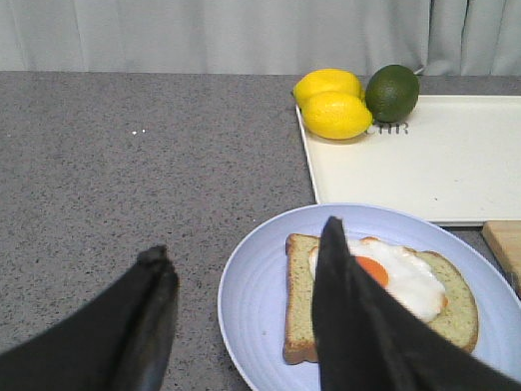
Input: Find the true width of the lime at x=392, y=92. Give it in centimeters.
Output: 6.5
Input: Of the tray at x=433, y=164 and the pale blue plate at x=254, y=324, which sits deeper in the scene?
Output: tray
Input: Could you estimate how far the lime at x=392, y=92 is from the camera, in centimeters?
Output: 60.6
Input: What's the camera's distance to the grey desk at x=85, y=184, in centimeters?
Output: 52.0
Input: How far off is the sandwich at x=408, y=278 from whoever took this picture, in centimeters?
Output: 37.6
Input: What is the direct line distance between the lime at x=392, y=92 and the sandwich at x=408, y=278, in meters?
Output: 0.296
